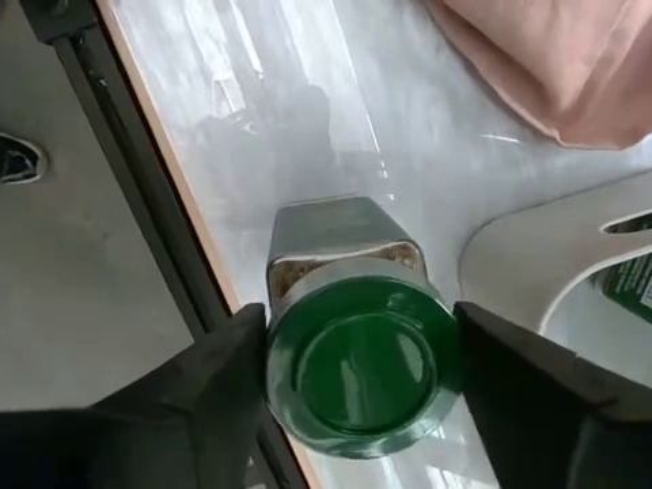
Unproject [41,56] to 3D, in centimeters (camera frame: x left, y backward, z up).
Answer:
(41.4, -63.3, 27.4)

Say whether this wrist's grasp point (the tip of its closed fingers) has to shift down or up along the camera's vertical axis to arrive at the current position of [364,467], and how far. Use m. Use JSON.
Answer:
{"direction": "down", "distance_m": 0.101}

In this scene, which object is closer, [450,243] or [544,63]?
[544,63]

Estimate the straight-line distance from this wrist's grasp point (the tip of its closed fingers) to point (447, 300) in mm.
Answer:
113

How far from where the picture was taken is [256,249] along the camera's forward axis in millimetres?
197

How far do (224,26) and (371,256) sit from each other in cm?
11.9

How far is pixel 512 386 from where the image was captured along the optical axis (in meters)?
0.08

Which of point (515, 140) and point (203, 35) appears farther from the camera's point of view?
point (515, 140)

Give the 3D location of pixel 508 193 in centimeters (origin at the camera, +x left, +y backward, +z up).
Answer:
(-8.3, -19.9, 2.3)

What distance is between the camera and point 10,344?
76.2cm

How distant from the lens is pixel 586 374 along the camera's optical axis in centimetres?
6.9

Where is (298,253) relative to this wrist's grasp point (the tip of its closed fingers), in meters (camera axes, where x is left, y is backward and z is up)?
(0.017, 0.000, 0.017)

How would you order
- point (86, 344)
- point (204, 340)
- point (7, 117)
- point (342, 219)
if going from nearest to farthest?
point (204, 340) → point (342, 219) → point (7, 117) → point (86, 344)

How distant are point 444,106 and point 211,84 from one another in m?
0.10

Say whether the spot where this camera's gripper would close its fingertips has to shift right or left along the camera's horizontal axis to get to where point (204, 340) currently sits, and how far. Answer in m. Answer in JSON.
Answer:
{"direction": "left", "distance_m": 0.033}

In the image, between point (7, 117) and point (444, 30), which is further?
point (7, 117)

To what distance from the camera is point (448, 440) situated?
23.5 centimetres

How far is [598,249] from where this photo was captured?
13.4cm

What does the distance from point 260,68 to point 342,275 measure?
0.387 feet

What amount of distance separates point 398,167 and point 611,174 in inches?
3.92

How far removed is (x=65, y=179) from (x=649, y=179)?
74.5 cm

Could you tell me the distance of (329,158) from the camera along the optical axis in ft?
0.62

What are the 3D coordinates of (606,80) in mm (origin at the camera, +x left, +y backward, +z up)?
(-110, -173, 64)

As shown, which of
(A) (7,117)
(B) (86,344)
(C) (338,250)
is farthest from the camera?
(B) (86,344)

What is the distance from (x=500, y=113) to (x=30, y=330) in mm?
844

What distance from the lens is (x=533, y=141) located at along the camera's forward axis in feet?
0.63

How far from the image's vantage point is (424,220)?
0.659 feet
